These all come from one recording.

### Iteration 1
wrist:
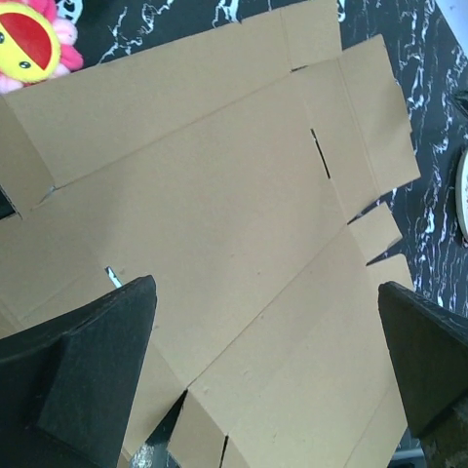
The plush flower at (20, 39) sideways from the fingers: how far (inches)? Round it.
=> 5 inches left

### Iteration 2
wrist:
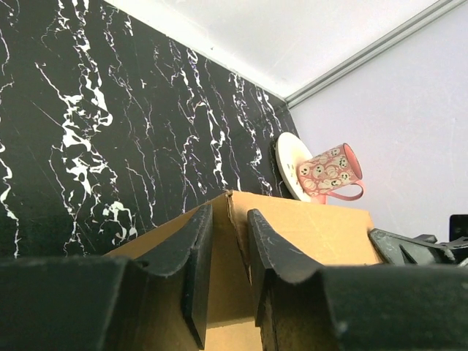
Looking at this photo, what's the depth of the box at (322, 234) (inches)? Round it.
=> 8 inches
